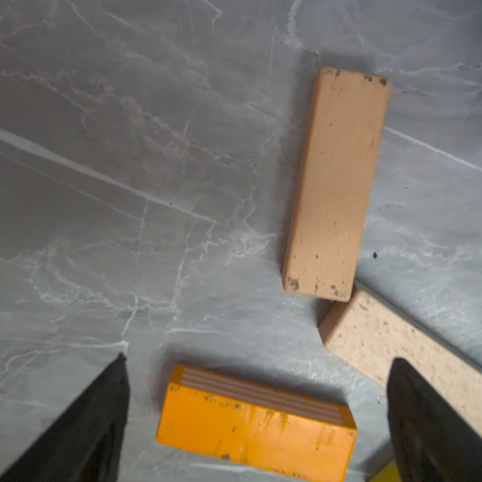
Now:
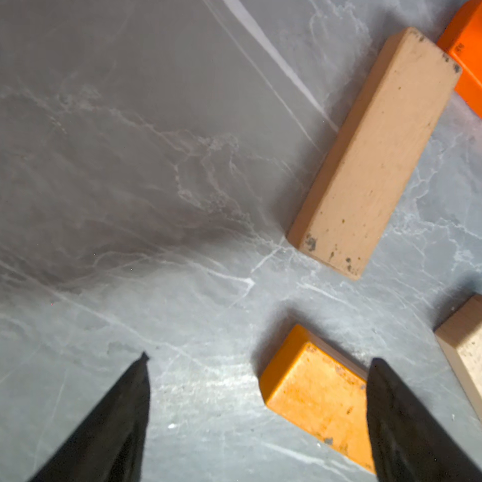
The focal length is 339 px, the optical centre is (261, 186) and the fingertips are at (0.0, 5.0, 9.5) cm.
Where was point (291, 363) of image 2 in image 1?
[163, 403]
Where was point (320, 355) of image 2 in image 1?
[185, 390]
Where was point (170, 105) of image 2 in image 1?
[8, 238]
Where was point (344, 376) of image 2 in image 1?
[215, 401]
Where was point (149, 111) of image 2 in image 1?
out of view
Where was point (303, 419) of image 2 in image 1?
[194, 444]
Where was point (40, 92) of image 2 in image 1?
out of view
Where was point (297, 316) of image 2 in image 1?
[176, 357]
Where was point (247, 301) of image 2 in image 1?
[129, 358]
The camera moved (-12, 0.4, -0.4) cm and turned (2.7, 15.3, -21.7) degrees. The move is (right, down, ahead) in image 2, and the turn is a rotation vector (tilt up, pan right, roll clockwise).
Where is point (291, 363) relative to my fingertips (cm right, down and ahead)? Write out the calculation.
Same point in image 1: (163, 403)
Lens distortion: small
Without the rotation = (163, 403) rotated by (-2.7, -15.3, 21.7) degrees = (-47, 383)
Disparity in x = -47 − 291 = -338 px
Pixels from centre = -47 − 261 = -308 px
Depth = (focal length × move right − pixels from centre × move ahead) / disparity = (339 × (-12) − (-308) × (-0.4)) / (-338) = (-4068 − 123.2) / (-338) = -4191.2 / (-338) = 12.4 cm
Right of the camera ≈ 1.1 cm
Down from the camera ≈ 6.1 cm
From the fingertips = (right, down, depth) − fingertips = (1.1, 6.1, 12.4) − (0.0, 5.0, 9.5) = (1.1, 1.1, 2.9) cm
Between the fingers? no
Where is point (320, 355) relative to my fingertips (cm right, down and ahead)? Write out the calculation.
Same point in image 1: (185, 390)
Lens distortion: small
Without the rotation = (185, 390) rotated by (-2.7, -15.3, 21.7) degrees = (-11, 374)
Disparity in x = -11 − 320 = -331 px
Pixels from centre = -11 − 261 = -272 px
Depth = (focal length × move right − pixels from centre × move ahead) / disparity = (339 × (-12) − (-272) × (-0.4)) / (-331) = (-4068 − 108.8) / (-331) = -4176.8 / (-331) = 12.6 cm
Right of the camera ≈ 2.2 cm
Down from the camera ≈ 5.9 cm
From the fingertips = (right, down, depth) − fingertips = (2.2, 5.9, 12.6) − (0.0, 5.0, 9.5) = (2.2, 0.9, 3.1) cm
Between the fingers? no
